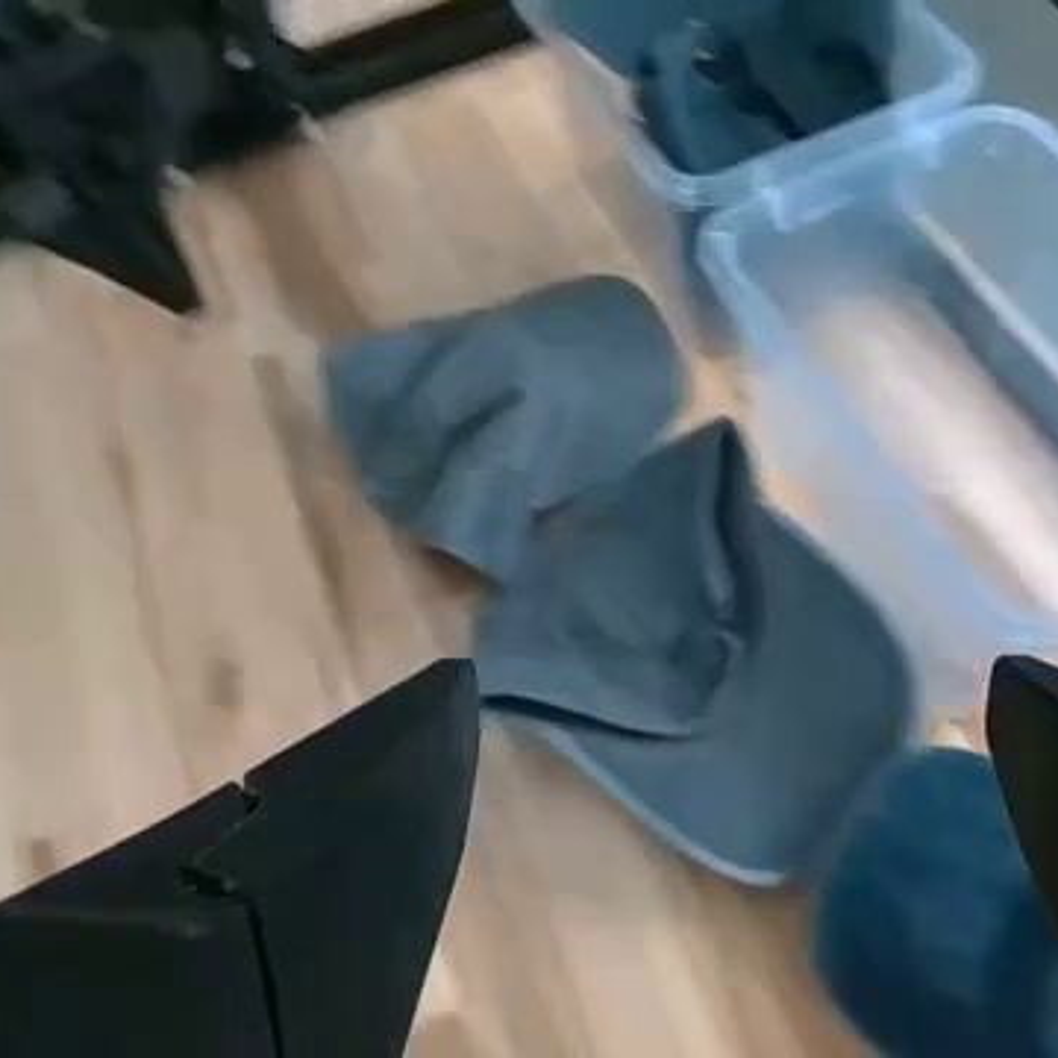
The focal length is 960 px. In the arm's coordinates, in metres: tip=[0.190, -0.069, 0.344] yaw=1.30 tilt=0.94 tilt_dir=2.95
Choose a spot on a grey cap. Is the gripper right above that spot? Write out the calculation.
Grey cap: pixel (504, 401)
Going straight down, the gripper lands at: (783, 1018)
Error right in the image: about -0.130 m
Error up in the image: about 0.297 m
Image right, in the arm's axes = (cos(yaw), sin(yaw)) = (cos(1.30), sin(1.30)) = (0.267, 0.964)
Image up, in the arm's axes = (-sin(yaw), cos(yaw)) = (-0.964, 0.267)
Move = error right * image right + error up * image up = -0.130 * (0.267, 0.964) + 0.297 * (-0.964, 0.267) = (-0.321, -0.046) m
New position = tip + move = (0.190, -0.069) + (-0.321, -0.046) = (-0.131, -0.115) m
Distance to move = sqrt((-0.321)^2 + (-0.046)^2) = 0.324 m
Lined up (within 0.02 m)? 0.324 >= 0.02, so no
